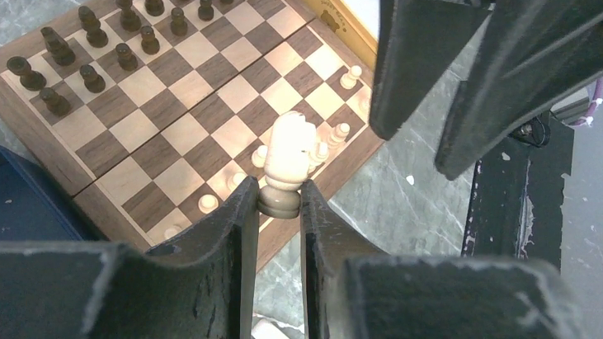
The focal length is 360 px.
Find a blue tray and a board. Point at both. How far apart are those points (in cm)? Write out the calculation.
Blue tray: pixel (10, 204), depth ≈ 28.4 cm
Board: pixel (150, 142), depth ≈ 30.3 cm
Difference in the image plane ≈ 11.8 cm
Depth difference = 30.3 − 28.4 = 1.9 cm
Straight-line distance = √(difference in the image plane² + depth difference²) = √(11.8² + 1.9²) = 12.0 cm
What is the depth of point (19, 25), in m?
0.332
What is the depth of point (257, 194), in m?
0.132
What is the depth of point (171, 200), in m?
0.293
